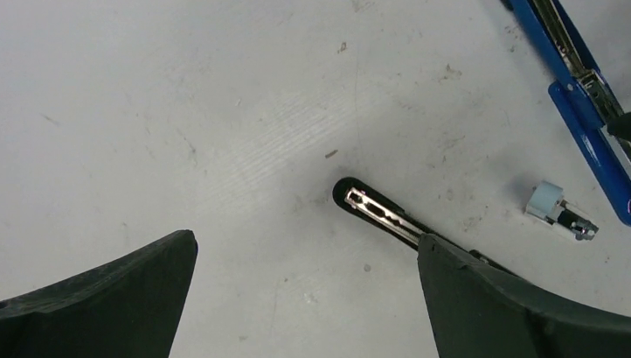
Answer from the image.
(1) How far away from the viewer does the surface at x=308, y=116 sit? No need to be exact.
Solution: I'd estimate 13 inches.
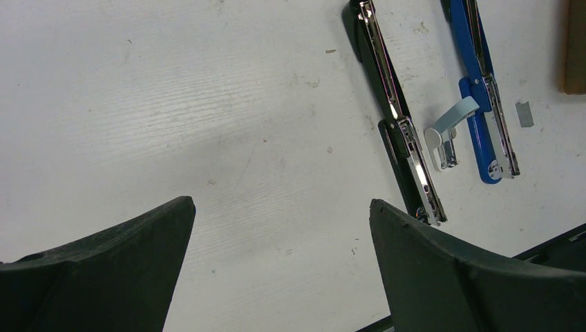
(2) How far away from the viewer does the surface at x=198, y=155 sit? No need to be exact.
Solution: I'd estimate 12 inches.
